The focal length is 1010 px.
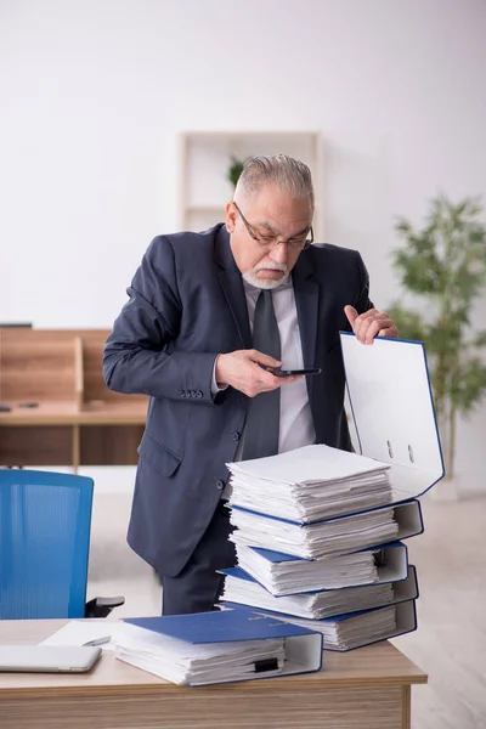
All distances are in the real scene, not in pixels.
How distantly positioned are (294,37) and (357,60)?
49 centimetres

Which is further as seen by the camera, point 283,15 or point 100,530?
point 283,15

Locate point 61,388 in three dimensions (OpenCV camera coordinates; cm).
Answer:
(-99, 13, 549)

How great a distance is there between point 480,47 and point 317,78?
1231 mm

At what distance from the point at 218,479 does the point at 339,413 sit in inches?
12.6

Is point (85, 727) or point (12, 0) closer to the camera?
point (85, 727)

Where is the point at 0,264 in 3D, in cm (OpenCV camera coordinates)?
(-176, -73, 733)

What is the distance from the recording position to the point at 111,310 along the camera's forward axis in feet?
24.3

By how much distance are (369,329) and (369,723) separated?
72 cm

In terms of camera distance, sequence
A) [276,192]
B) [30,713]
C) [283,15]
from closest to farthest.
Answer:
[30,713] < [276,192] < [283,15]

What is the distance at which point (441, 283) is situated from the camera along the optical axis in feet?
22.7

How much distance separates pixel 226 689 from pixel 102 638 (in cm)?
33

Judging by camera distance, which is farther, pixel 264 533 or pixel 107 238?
pixel 107 238

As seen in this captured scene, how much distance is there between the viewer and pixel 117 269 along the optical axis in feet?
24.2

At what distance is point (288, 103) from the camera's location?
7.41 metres

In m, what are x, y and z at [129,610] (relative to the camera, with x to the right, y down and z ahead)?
(-0.51, 1.10, 4.50)

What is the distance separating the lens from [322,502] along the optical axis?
173cm

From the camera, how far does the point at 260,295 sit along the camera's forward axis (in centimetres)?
218

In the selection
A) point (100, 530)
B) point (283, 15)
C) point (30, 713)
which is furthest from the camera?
point (283, 15)

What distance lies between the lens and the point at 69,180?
732 centimetres

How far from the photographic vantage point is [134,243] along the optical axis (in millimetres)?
7387

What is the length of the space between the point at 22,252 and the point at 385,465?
5940mm

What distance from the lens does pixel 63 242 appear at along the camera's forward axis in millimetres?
7355
